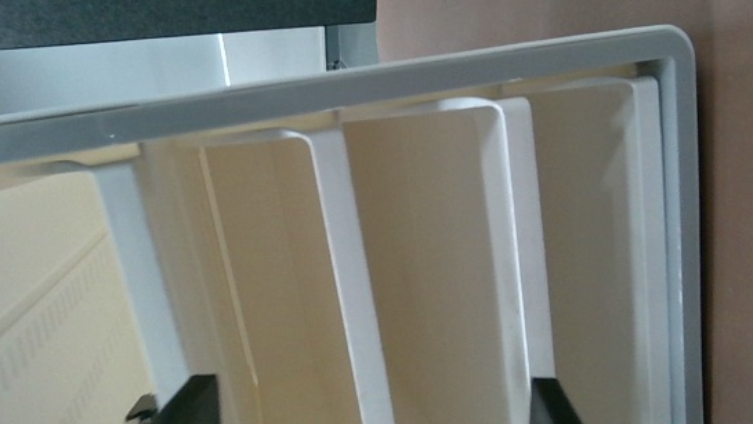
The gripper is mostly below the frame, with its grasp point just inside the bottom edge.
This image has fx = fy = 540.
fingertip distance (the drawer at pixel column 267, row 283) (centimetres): 40.5
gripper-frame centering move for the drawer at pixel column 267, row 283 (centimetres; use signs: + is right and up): (-13.4, -5.2)
